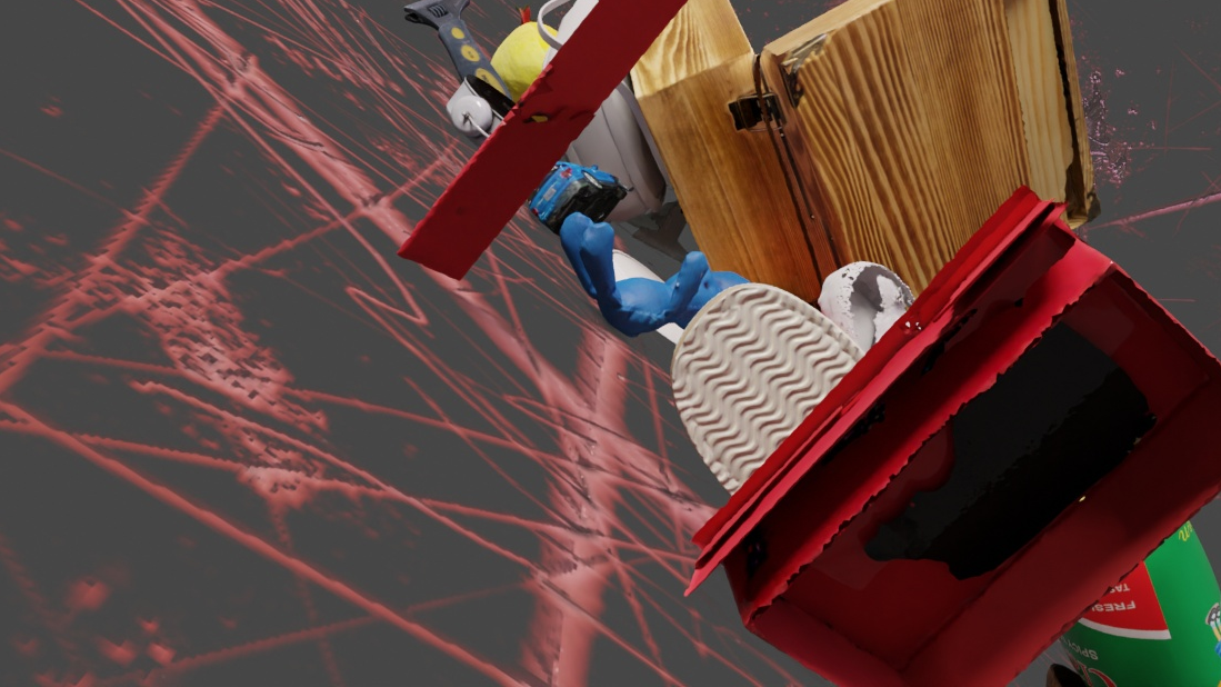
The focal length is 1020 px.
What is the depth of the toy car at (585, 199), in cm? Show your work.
Edges: (599, 169), (550, 231)
True span ≈ 6.1 cm
Apparent span = √((599 - 550)² + (231 - 169)²) = 79 px
Distance from the camera = focal length · true span / apparent span = 1020 · 6.1 / 79 = 78.8 cm
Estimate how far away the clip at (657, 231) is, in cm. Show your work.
Edges: (676, 200), (676, 260)
True span ≈ 6.0 cm
Apparent span = 260 - 200 = 60 px
Distance from the camera = focal length · true span / apparent span = 1020 · 6.0 / 60 = 102.0 cm
